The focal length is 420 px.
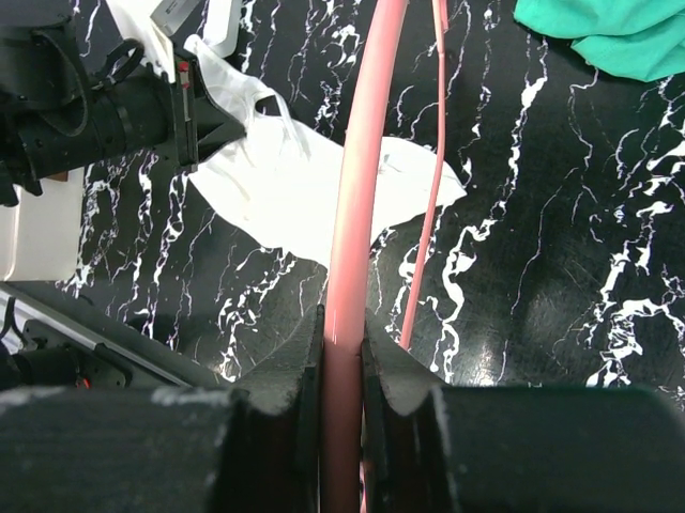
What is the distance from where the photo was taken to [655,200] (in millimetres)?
320

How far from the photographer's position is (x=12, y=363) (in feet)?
1.456

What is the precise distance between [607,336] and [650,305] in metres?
0.038

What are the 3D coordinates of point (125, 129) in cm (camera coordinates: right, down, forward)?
(-16.8, -10.0, 31.6)

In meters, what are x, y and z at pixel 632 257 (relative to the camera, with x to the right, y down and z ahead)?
(0.223, -0.003, 0.324)

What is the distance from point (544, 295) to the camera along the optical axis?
1.134 feet

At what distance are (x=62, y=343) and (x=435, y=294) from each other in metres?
0.485

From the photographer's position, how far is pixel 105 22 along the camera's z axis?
54.7 cm

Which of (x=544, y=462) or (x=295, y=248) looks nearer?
(x=544, y=462)

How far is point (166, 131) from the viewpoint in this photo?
1.139 ft

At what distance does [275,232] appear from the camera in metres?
0.428

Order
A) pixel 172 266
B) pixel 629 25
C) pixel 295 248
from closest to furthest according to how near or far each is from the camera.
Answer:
pixel 629 25 < pixel 295 248 < pixel 172 266

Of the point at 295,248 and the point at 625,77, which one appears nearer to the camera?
the point at 625,77

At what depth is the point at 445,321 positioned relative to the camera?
37.4 centimetres

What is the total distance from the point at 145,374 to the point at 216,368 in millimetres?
105

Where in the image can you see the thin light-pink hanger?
[359, 160]

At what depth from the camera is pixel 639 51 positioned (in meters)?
0.312

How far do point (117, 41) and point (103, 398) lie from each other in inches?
25.49
